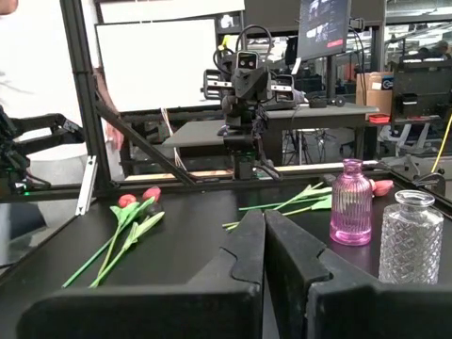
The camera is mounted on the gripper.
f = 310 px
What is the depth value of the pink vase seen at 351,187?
The camera is 0.452 meters from the pink vase seen at 351,187.
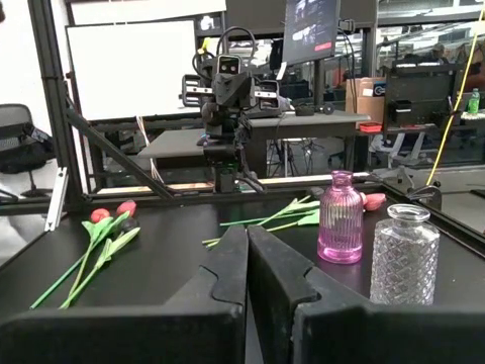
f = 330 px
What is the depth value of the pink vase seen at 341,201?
The camera is 0.452 meters from the pink vase seen at 341,201.
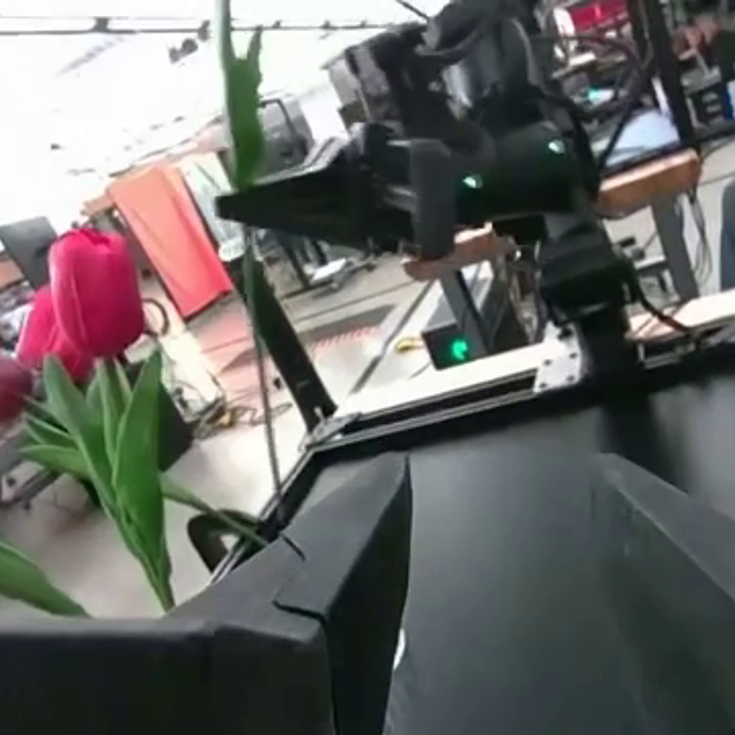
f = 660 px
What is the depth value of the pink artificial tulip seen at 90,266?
The camera is 0.233 meters from the pink artificial tulip seen at 90,266.
